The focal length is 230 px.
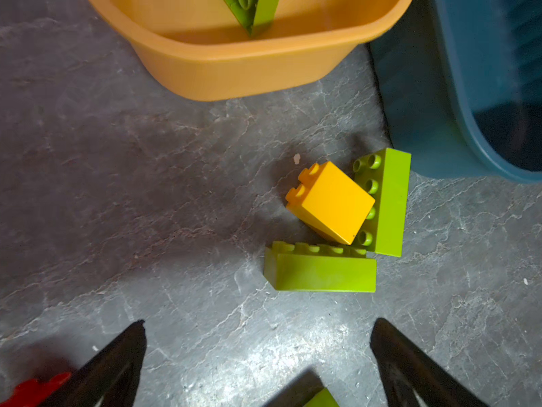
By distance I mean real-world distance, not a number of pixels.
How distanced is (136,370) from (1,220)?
12.2 centimetres

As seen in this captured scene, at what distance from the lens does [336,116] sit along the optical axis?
0.179m

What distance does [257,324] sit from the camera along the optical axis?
0.514ft

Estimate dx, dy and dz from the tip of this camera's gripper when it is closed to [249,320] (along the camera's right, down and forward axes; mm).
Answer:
(-9, 24, 61)

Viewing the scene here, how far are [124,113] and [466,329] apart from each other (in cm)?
30.3

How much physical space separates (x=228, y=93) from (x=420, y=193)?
168mm

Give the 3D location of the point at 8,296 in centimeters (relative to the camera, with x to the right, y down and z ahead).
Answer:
(-15.0, 5.0, 12.3)

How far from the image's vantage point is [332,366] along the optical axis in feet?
0.553

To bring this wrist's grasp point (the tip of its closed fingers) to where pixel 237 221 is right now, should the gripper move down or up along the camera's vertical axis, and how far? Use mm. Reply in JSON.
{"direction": "up", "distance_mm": 39}

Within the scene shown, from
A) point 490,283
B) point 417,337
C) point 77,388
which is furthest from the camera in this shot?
point 490,283

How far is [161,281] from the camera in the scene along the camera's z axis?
143 mm

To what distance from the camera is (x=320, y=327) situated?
168mm

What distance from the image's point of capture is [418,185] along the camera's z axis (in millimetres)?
194

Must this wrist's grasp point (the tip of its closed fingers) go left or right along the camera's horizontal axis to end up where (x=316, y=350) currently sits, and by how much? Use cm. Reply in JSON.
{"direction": "right", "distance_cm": 3.8}

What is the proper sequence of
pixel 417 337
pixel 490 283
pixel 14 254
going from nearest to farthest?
pixel 14 254 < pixel 417 337 < pixel 490 283

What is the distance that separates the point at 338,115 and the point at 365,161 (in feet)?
0.133

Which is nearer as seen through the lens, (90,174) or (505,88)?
(90,174)

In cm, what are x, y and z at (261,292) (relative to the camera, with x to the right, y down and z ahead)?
(-0.7, 5.8, 15.8)

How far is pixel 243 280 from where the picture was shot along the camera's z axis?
0.511ft

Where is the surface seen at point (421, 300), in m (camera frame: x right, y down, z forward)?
(0.119, 0.072, 0.190)

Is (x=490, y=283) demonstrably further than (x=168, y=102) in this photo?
Yes

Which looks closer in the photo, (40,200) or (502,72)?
(40,200)

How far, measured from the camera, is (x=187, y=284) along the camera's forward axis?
14.7 cm

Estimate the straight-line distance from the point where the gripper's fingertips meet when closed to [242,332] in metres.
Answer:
0.068

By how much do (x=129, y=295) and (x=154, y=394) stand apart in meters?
0.059

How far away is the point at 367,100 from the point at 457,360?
21.0cm

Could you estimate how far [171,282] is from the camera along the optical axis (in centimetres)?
14.4
